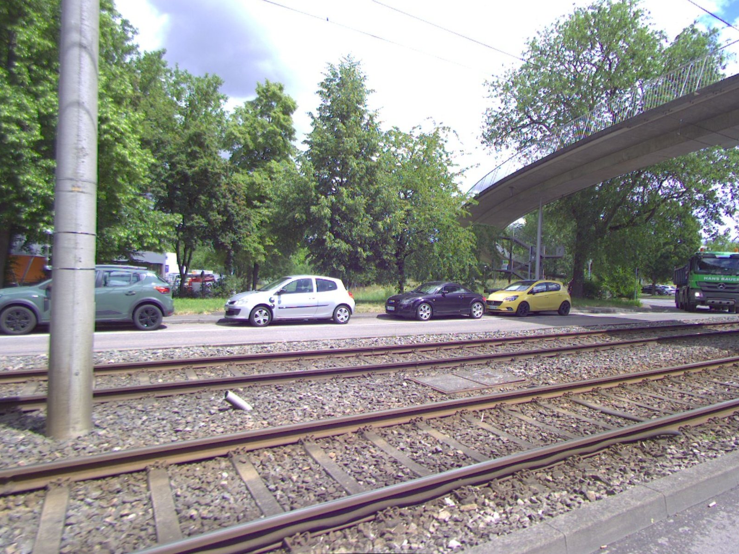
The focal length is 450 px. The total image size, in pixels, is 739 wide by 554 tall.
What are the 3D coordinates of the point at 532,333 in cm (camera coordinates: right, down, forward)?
(407, 135, 1130)

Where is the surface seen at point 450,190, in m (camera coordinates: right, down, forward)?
(4.13, -4.23, 23.08)

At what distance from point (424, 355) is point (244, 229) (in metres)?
20.5

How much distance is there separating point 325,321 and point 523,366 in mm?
7431

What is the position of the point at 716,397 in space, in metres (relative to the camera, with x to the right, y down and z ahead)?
(4.96, 1.65, 6.40)

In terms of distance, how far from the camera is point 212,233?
88.2ft

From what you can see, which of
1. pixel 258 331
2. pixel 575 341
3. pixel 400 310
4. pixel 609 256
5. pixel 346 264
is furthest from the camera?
pixel 609 256

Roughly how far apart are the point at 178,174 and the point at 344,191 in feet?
50.3

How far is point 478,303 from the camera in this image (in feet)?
55.7

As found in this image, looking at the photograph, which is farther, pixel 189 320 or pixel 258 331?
pixel 189 320

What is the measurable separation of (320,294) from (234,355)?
21.0 ft

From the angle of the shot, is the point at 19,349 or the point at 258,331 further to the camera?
the point at 258,331

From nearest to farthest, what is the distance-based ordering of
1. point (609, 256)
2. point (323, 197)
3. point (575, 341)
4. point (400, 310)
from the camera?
point (575, 341)
point (400, 310)
point (323, 197)
point (609, 256)

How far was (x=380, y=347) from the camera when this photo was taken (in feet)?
29.6

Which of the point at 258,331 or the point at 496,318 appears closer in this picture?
the point at 258,331

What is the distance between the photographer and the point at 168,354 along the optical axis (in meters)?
7.77

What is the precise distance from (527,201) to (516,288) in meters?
10.3

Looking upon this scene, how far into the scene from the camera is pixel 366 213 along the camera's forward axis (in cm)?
1714

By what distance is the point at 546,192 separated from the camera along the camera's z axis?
24.5m

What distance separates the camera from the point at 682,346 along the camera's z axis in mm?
10011

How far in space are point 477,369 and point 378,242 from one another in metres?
12.2

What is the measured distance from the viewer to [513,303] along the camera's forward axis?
17924 mm

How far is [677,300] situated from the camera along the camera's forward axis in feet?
93.8
